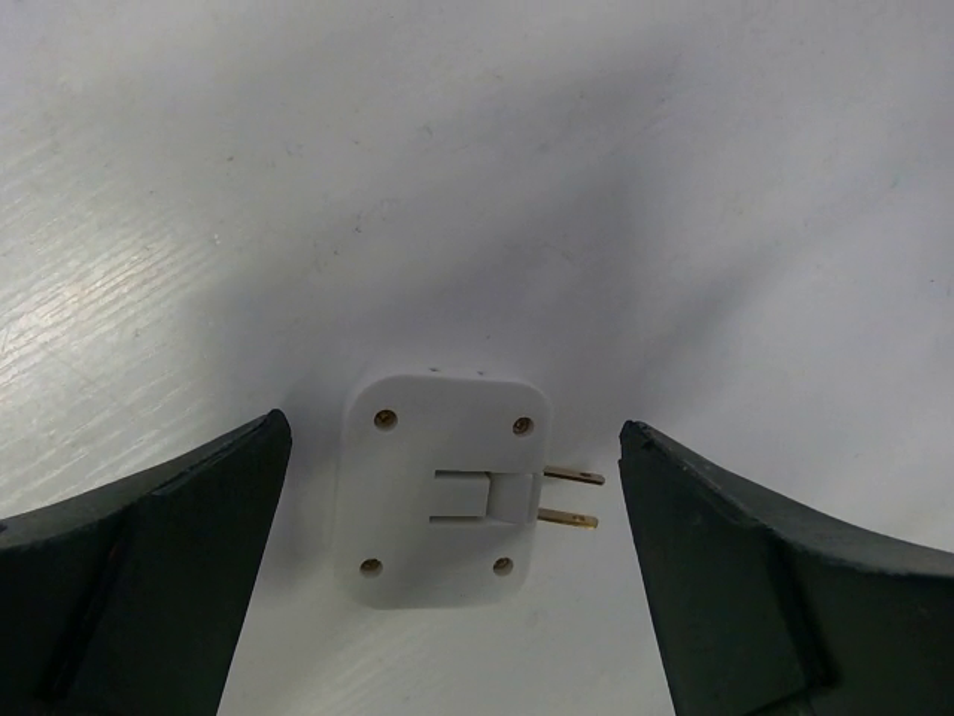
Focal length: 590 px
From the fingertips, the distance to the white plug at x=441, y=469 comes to 1.0 centimetres.
